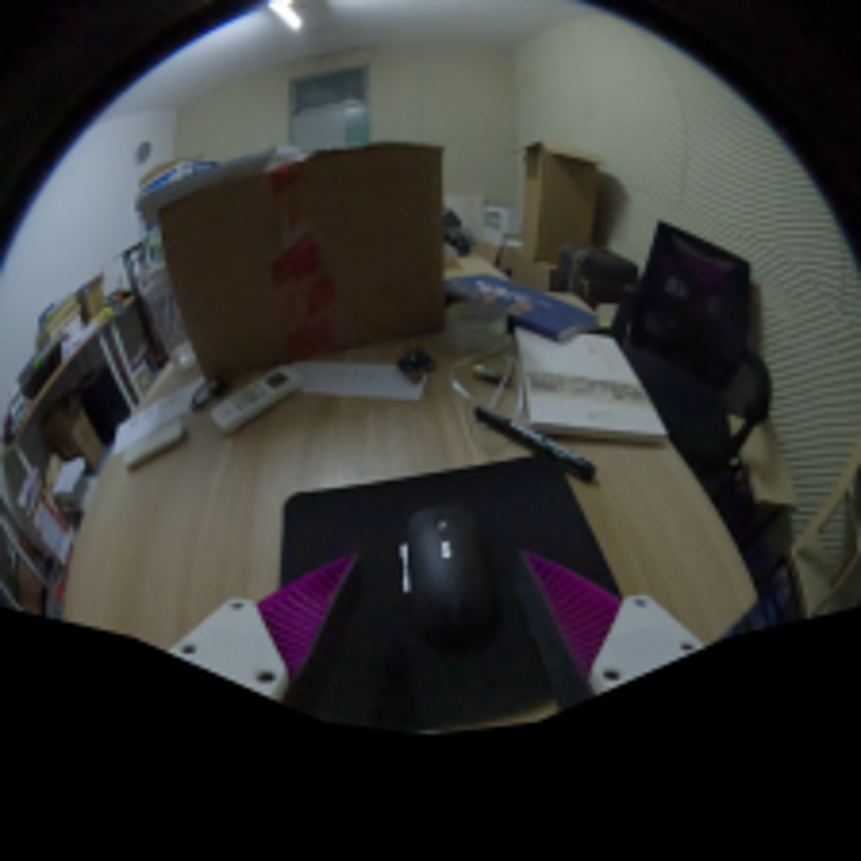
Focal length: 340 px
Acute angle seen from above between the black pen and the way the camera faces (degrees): 45
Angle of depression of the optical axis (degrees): 42
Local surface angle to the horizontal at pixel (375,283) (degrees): 89
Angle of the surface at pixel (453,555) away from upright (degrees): 87
